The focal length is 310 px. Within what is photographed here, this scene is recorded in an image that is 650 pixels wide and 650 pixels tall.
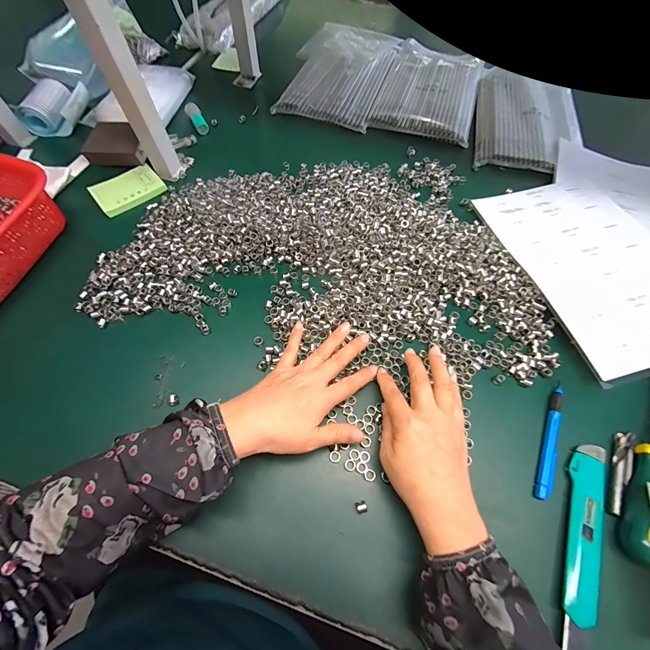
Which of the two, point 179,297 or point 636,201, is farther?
point 636,201

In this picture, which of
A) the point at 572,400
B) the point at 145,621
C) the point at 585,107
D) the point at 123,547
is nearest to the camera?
the point at 123,547

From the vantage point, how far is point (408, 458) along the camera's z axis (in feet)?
0.84

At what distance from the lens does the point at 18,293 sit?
403 mm

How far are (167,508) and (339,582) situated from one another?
15.5cm

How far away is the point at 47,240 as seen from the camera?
424mm

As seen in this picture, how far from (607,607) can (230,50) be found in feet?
3.54

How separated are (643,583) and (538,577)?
0.252ft

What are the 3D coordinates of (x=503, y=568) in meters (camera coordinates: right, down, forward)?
(0.126, 0.172, 0.218)

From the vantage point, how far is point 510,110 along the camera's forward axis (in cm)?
58.1

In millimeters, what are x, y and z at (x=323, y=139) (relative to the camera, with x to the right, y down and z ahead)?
(-3, -362, 604)

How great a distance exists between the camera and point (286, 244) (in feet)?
1.40

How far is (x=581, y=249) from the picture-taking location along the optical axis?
41.9cm

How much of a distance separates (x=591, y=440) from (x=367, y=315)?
0.860 feet

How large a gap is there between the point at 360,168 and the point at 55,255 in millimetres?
474

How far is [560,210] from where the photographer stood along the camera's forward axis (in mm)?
462

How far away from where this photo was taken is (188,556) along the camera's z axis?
0.27 metres

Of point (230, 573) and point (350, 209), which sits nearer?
point (230, 573)

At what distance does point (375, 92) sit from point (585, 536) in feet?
2.42

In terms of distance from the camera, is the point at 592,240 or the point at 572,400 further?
the point at 592,240

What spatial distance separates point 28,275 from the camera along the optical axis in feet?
1.35

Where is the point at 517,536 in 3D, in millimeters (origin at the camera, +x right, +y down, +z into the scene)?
(187, 205, 300)

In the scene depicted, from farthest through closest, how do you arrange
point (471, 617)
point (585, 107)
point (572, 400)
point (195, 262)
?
point (585, 107), point (195, 262), point (572, 400), point (471, 617)
